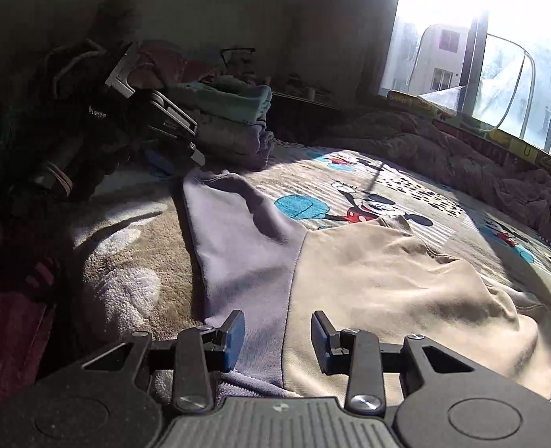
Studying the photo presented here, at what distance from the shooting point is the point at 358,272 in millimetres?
299

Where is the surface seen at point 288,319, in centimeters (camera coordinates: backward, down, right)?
(-20.9, 7.0, 0.9)

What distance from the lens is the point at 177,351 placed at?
81 mm

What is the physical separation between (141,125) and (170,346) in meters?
0.265

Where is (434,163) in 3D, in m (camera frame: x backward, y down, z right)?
(-1.319, -0.315, 0.798)

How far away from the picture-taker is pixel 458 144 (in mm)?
1416

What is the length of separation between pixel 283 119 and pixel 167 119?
6.075 ft

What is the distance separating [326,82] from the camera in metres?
2.007

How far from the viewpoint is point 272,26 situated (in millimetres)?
1922

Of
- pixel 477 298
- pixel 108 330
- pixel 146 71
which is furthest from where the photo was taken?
pixel 146 71

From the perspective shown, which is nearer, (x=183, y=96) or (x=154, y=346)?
(x=154, y=346)

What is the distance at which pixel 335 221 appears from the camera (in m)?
0.429

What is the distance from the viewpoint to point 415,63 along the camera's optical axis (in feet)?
5.248

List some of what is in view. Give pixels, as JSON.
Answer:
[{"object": "cartoon-mouse bedspread", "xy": [421, 185]}]

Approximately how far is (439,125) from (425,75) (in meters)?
0.367

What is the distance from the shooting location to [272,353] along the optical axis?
0.586ft

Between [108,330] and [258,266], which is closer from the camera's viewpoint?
[108,330]

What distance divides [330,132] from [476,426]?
6.167 feet
